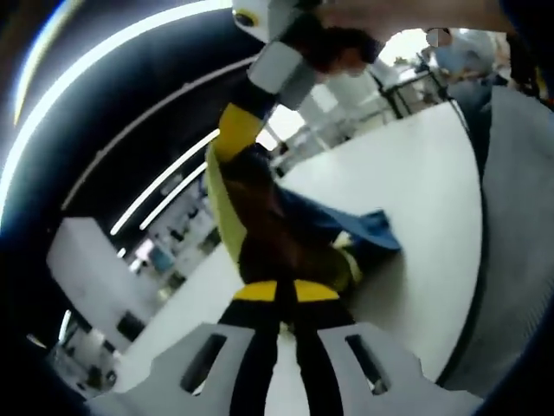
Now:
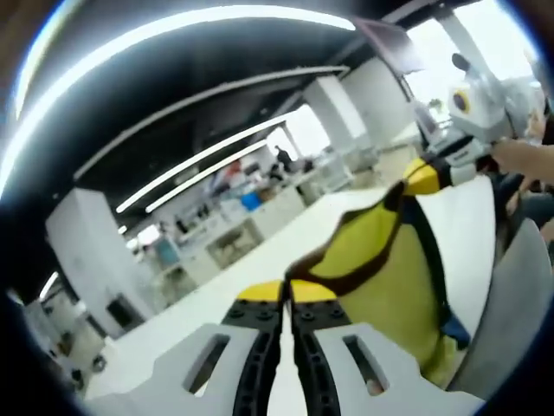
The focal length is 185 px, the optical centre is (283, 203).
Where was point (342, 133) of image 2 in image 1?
[315, 111]
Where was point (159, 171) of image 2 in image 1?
[143, 184]
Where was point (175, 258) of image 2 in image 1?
[169, 263]
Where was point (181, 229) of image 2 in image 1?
[176, 238]
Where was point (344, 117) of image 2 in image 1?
[314, 94]
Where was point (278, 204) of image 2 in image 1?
hidden
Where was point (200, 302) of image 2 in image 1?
[184, 292]
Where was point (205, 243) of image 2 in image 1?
[195, 242]
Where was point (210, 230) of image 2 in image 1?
[197, 229]
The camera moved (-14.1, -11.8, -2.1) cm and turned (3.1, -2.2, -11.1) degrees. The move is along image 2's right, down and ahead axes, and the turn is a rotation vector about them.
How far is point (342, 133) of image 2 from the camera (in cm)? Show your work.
Match in image 1: (315, 111)
Lens distortion: too large to triangulate
Depth by eye ≈ 431.0 cm
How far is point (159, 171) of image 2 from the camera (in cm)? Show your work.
Match in image 1: (143, 184)
Lens distortion: too large to triangulate
Depth by eye ≈ 396.6 cm
